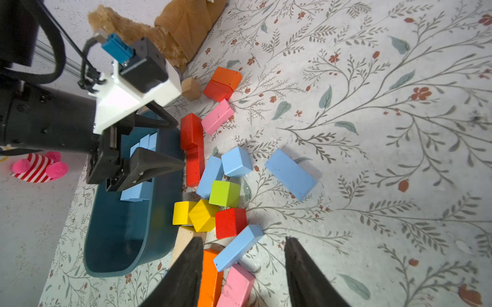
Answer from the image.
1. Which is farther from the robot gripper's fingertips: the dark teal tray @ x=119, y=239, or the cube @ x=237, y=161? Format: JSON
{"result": "dark teal tray"}
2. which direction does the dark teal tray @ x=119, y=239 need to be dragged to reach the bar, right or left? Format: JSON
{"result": "right"}
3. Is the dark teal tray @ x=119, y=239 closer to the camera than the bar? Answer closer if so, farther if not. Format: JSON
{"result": "farther"}
